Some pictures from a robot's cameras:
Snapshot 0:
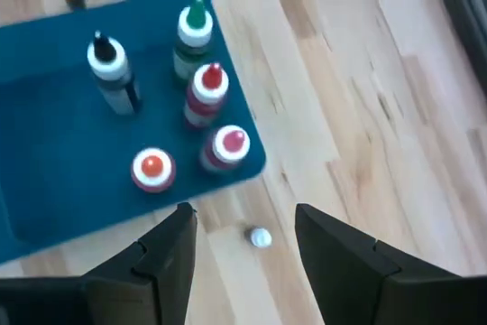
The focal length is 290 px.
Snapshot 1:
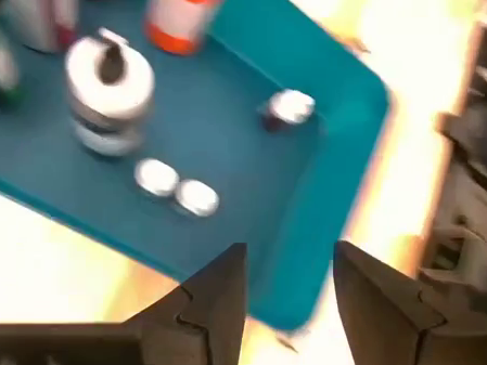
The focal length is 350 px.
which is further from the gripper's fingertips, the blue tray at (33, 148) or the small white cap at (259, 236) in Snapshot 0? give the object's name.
The blue tray
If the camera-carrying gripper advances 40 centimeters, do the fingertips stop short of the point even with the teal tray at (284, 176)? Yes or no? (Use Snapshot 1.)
No
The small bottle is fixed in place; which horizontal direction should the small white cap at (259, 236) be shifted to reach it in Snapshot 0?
Left
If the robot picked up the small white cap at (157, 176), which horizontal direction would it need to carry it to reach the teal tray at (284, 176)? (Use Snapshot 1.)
Right
